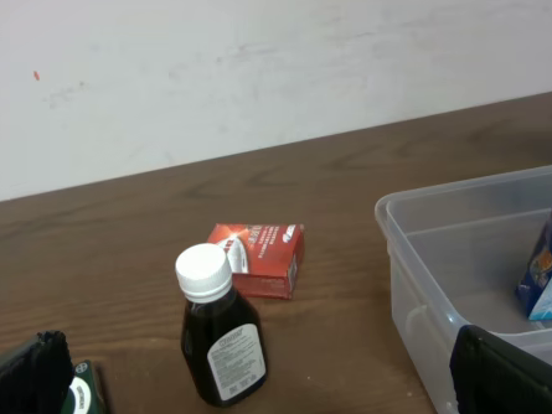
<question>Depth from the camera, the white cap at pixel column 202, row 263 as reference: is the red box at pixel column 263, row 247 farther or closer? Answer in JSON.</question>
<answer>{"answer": "farther"}</answer>
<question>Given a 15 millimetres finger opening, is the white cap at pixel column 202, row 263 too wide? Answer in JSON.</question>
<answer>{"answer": true}</answer>
